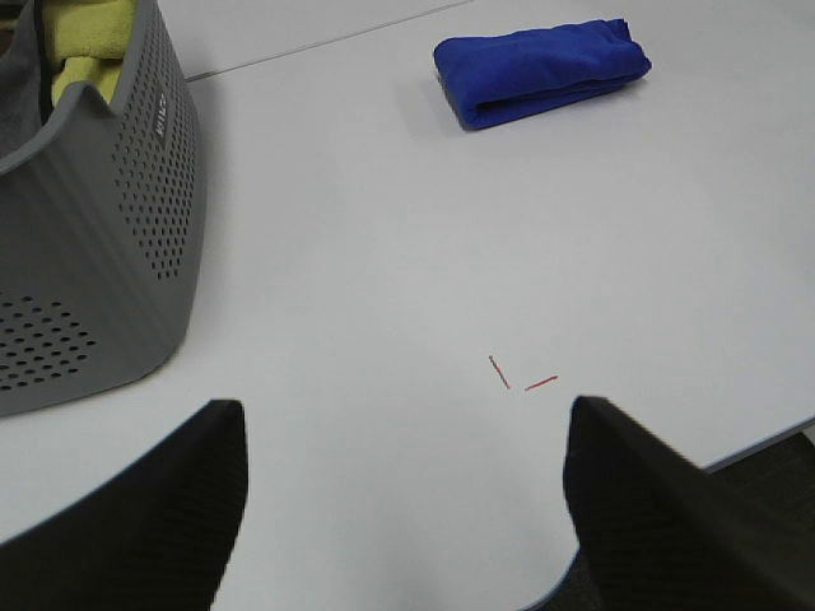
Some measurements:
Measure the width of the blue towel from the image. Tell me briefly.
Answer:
The blue towel is roughly 73 mm across.
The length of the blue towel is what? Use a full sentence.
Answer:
Judging from the image, the blue towel is about 171 mm long.
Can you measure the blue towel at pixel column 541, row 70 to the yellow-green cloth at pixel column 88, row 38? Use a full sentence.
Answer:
The direct distance between the blue towel and the yellow-green cloth works out to 364 mm.
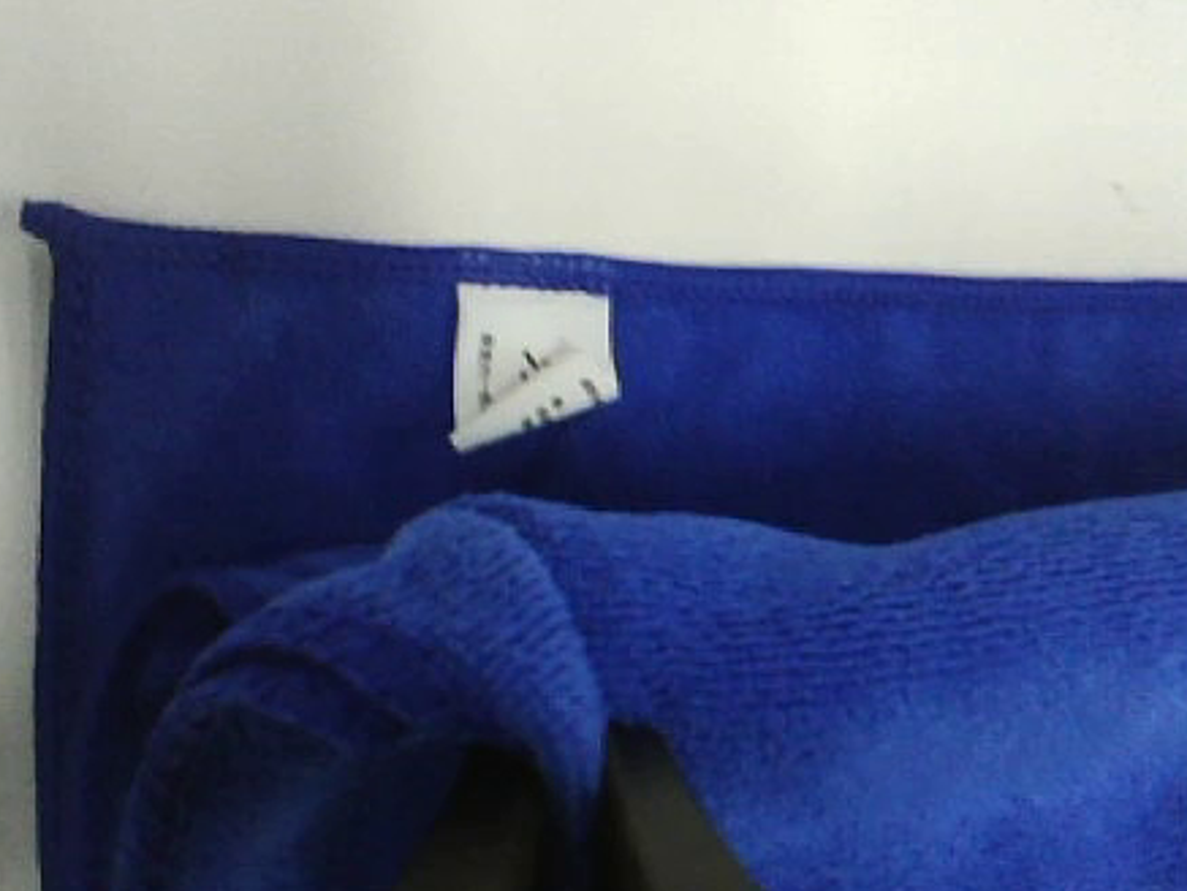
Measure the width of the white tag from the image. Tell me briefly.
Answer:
The white tag is roughly 25 mm across.
